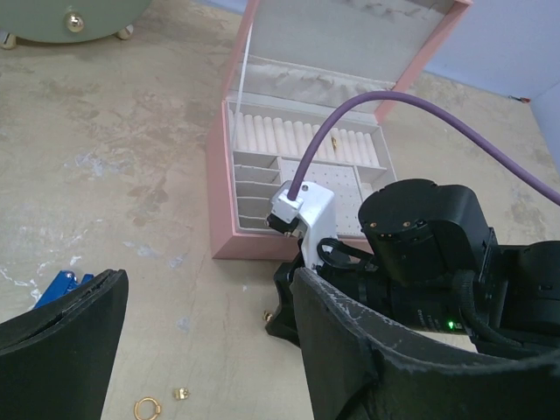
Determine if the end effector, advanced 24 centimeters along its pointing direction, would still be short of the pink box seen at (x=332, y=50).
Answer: yes
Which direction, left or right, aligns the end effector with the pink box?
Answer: right
